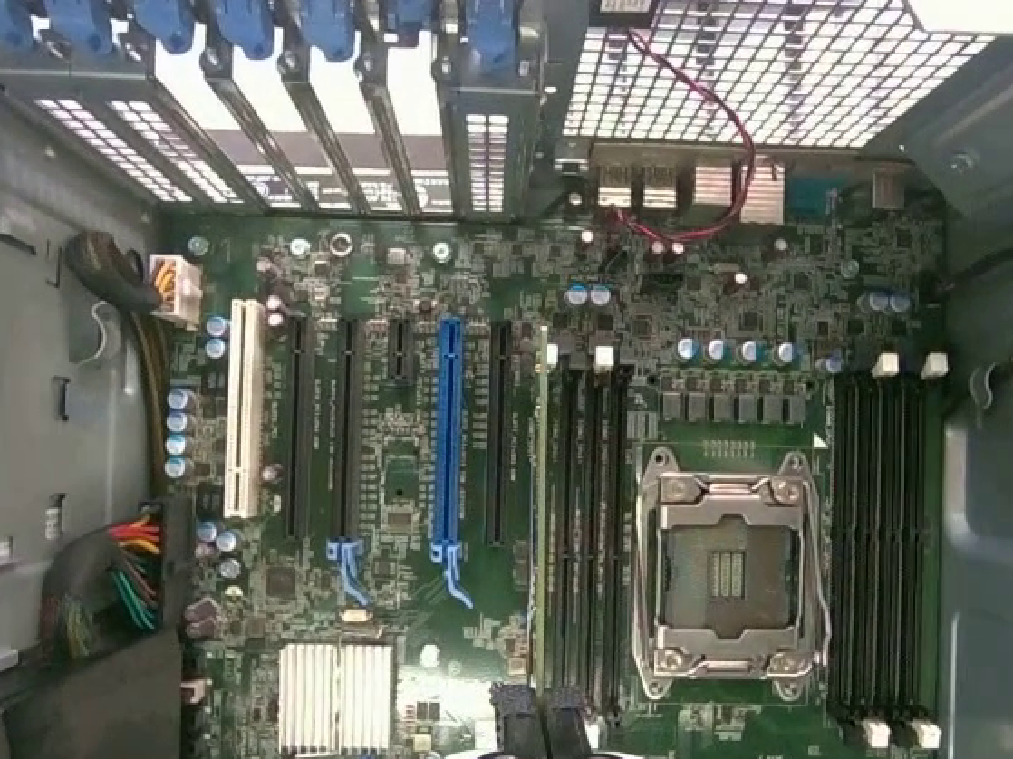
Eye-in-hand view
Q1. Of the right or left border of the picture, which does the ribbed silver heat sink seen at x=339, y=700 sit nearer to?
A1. left

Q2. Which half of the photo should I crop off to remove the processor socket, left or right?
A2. right

